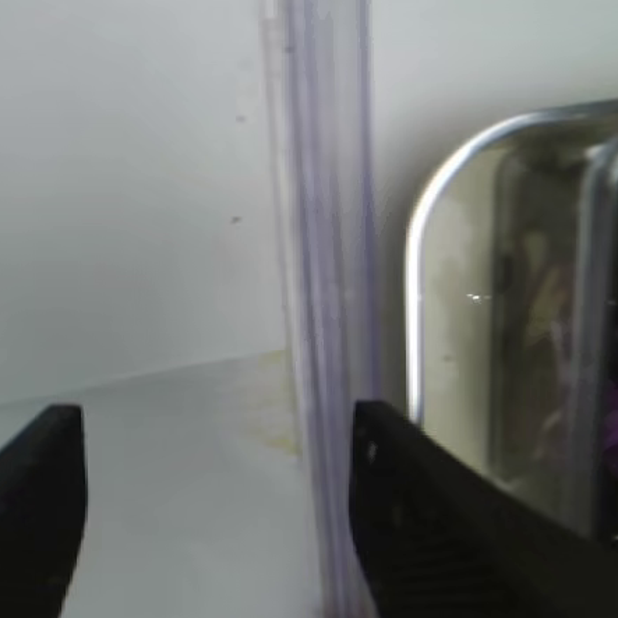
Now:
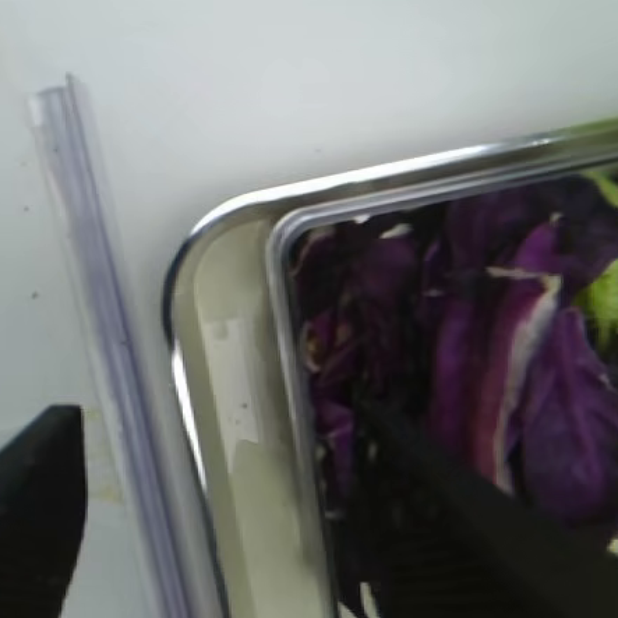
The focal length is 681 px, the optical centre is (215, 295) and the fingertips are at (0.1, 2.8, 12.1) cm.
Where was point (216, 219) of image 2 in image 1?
[497, 137]
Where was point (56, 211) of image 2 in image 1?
[275, 124]
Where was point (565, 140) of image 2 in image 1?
out of view
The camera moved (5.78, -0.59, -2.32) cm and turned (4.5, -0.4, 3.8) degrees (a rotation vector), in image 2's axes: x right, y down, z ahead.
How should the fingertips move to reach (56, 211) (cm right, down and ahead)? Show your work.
Match in image 1: (275, 124)
Lens distortion: small
With the camera's turn undone = (275, 124) rotated by (-4.5, 0.4, -3.8) degrees = (269, 176)
Parallax in x = 269 - 56 = 213 px
Pixels from centre = 269 - 215 = 54 px
Depth = (focal length * move right - pixels from centre * move ahead) / parallax = (681 * 5.78 - 54 * (-2.32)) / 213 = (3936.18 - (-125.28)) / 213 = 4061.46 / 213 = 19.1 cm
Right of the camera = (x - centre x) * depth / focal length = (56 - 215) * 19.1 / 681 = -4.5 cm
Down from the camera = (y - centre y) * depth / focal length = (211 - 295) * 19.1 / 681 = -2.4 cm
From the fingertips = (right, down, depth) - fingertips = (-4.5, -2.4, 19.1) - (0.1, 2.8, 12.1) = (-4.6, -5.2, 7.0) cm
Would closing now pinch that exact spot? no
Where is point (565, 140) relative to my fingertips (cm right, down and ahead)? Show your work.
Match in image 1: out of view, so can't triangulate
Depth by eye ≈ 18.1 cm
Right of the camera = (x - centre x) * depth / focal length = (565 - 215) * 18.1 / 681 = 9.3 cm
Down from the camera = (y - centre y) * depth / focal length = (140 - 295) * 18.1 / 681 = -4.1 cm
From the fingertips = (right, down, depth) - fingertips = (9.3, -4.1, 18.1) - (0.1, 2.8, 12.1) = (9.2, -6.9, 6.0) cm
Would closing now pinch that exact spot? no
